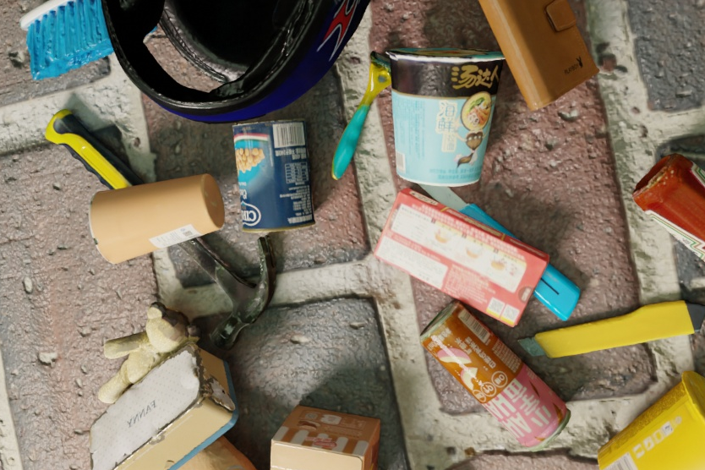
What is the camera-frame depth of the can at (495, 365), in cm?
74.5
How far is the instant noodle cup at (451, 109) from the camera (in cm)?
72.4
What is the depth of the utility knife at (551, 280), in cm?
75.6
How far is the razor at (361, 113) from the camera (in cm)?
78.0
